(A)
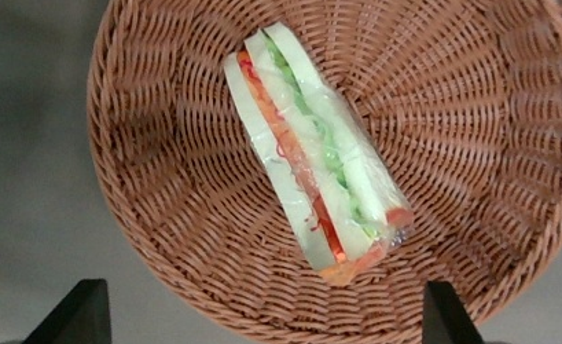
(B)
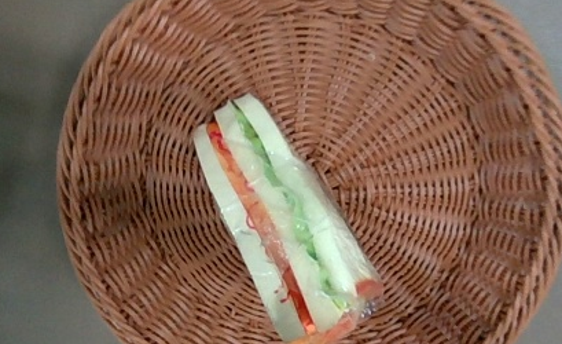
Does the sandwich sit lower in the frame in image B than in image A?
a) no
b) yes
b
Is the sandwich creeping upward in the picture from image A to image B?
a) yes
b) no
b
